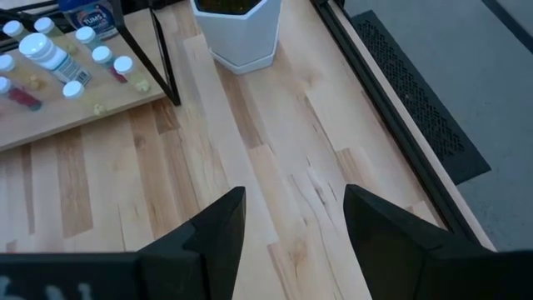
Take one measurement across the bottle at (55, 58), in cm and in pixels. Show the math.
Actual size ~ 3.5 cm
Edge pixels: (48, 69), (62, 50)
Size in pixels = sqrt((62 - 48)**2 + (69 - 50)**2) = 24 px
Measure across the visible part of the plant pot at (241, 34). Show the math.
Actual size ~ 11.7 cm
Edge pixels: (205, 37), (277, 37)
Size in pixels = 277 - 205 = 72 px
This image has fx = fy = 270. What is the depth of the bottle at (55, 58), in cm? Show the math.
Depth = focal length * actual size / size in pixels = 270 * 3.5 / 24 = 39.4 cm
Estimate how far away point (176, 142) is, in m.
0.453
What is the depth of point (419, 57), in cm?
148.3
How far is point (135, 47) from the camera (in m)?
0.336
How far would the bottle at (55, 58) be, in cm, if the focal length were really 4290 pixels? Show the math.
Depth = focal length * actual size / size in pixels = 4290 * 3.5 / 24 = 625.6 cm
